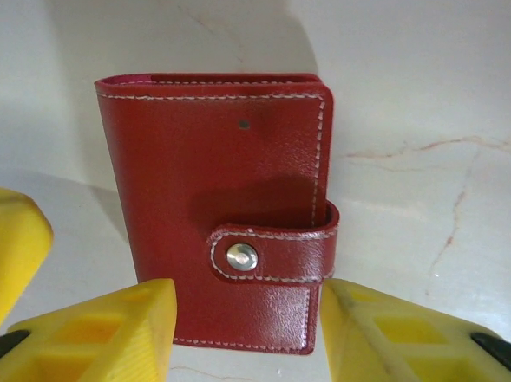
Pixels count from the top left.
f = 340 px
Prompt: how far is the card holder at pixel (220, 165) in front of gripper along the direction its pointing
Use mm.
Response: 23 mm

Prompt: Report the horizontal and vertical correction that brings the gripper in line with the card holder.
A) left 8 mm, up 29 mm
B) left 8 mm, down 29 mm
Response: A

